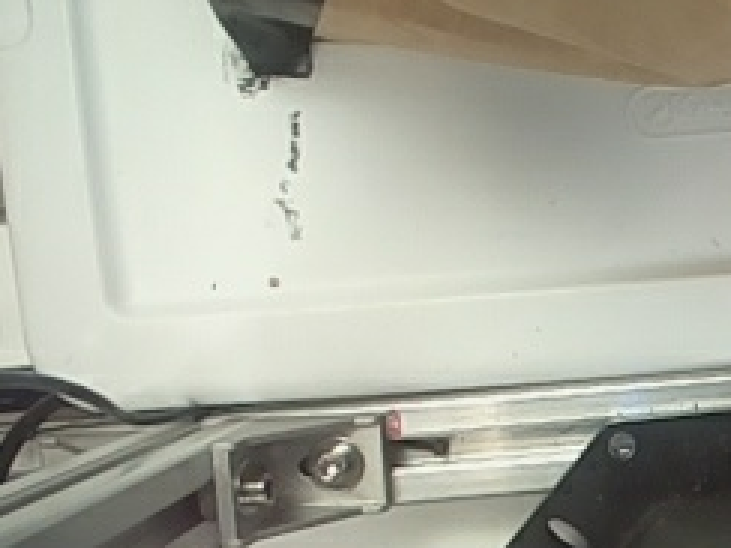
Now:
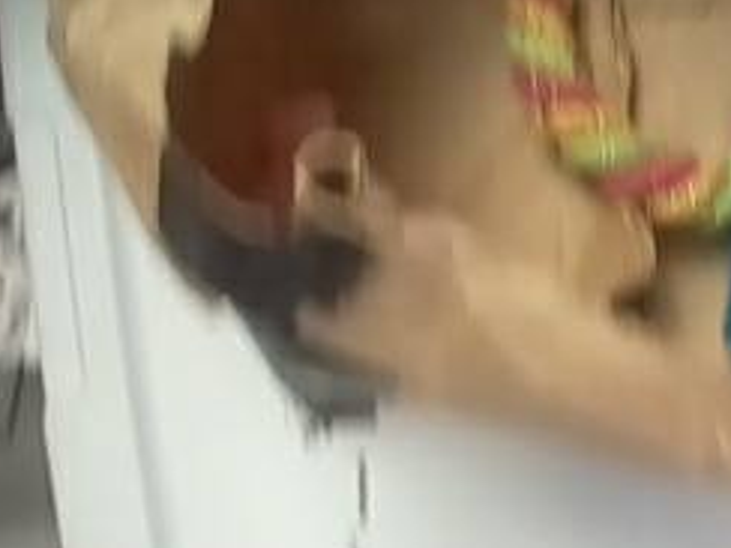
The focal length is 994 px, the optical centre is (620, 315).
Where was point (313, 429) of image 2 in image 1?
[249, 84]
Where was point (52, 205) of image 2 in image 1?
out of view
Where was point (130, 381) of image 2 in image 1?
[80, 31]
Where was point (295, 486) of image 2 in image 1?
[229, 136]
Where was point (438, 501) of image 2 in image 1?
[369, 159]
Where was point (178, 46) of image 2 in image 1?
out of view
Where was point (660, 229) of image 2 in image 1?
out of view
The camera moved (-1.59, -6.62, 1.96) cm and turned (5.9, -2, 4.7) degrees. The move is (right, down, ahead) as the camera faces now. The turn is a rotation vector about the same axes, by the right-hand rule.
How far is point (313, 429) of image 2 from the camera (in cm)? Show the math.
Same point in image 1: (249, 84)
Lens distortion: small
With the camera's turn undone = (249, 84) rotated by (-5.9, 2, -4.7) degrees = (281, 220)
Shift in y = 220 − 429 = -209 px
Pixels from centre = 220 − 315 = -95 px
Depth = (focal length × move down − pixels from centre × move ahead) / shift = (994 × (-6.62) − (-95) × 1.96) / (-209) = (-6580.28 − (-186.2)) / (-209) = -6394.08 / (-209) = 30.6 cm
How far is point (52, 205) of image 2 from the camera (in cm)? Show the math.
Same point in image 1: out of view, so can't triangulate
Depth by eye ≈ 31.0 cm
